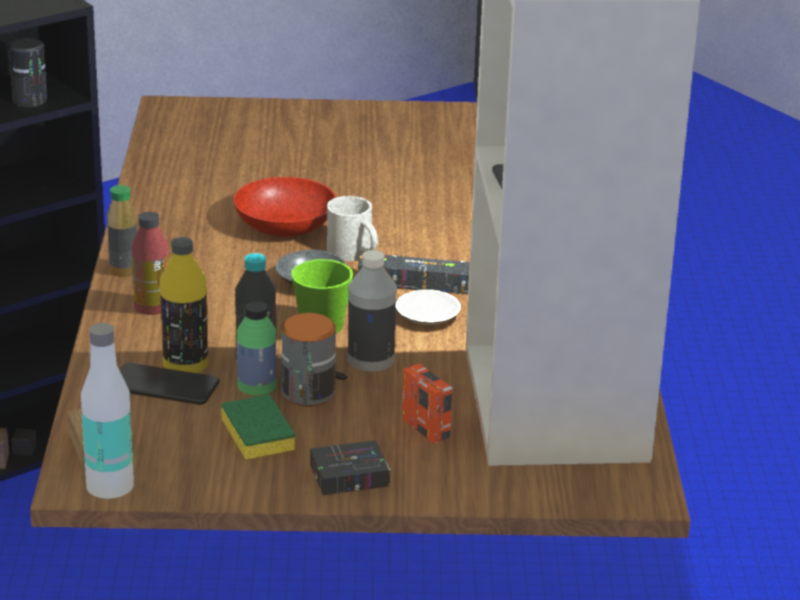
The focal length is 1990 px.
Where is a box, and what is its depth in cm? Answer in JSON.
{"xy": [349, 467], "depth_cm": 254.8}
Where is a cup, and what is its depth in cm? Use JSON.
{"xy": [322, 289], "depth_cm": 283.9}
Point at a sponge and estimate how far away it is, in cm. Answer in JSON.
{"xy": [258, 426], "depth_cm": 262.8}
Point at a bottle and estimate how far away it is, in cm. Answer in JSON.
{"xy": [121, 231], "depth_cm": 299.6}
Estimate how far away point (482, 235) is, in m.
2.762
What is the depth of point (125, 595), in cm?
383.5
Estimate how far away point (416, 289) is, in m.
3.021
